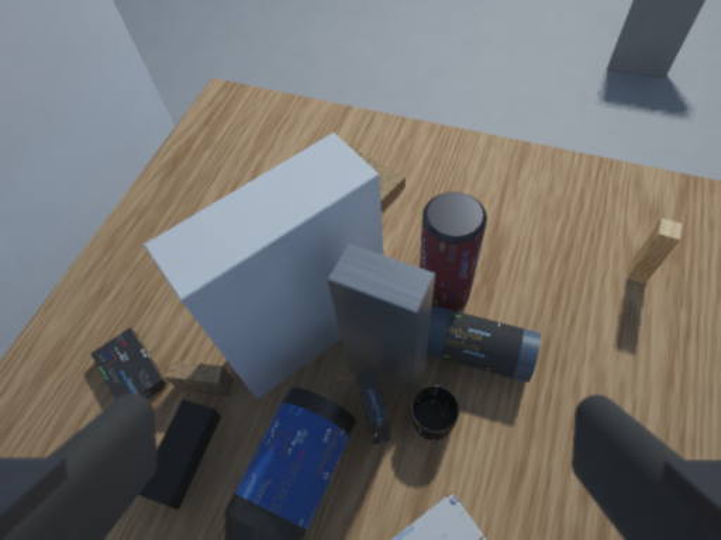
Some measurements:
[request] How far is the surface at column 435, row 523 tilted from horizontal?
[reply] 0 deg
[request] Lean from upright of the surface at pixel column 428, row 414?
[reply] 90 deg
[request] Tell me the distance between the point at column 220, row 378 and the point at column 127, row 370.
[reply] 103 mm
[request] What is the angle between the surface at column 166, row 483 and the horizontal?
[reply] 0 deg
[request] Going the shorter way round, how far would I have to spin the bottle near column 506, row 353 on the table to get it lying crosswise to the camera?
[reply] 18 deg
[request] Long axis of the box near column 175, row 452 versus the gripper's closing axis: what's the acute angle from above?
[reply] 72 deg
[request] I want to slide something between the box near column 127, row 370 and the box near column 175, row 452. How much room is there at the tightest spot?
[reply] 34 mm
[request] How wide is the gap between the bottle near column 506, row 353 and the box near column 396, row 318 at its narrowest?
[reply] 6 mm
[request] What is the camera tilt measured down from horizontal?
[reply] 58 deg
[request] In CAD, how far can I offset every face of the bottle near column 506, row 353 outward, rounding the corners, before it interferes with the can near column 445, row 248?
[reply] 7 mm
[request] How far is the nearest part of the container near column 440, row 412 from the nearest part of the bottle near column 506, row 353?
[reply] 32 mm
